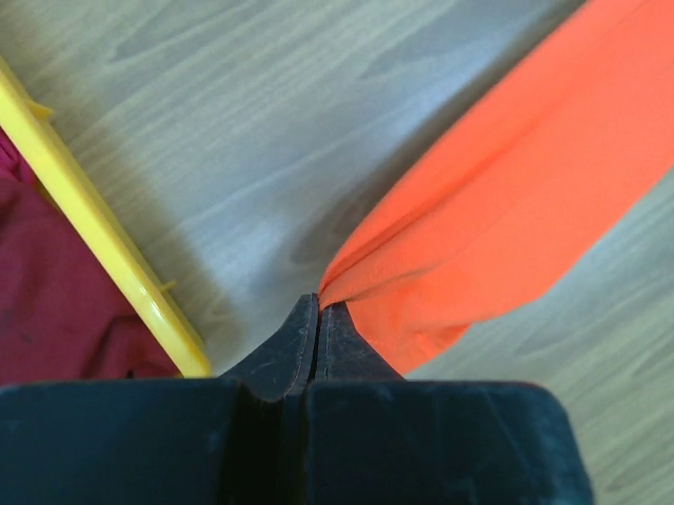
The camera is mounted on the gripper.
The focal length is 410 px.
1. Can you tell if point (194,194) is more than 49 cm away from the camera?
No.
2. does point (263,354) sit closer to the lens than point (515,49) does
Yes.
3. Is point (591,178) farther from the camera than point (24,256), or is it the other way around?
Point (591,178).
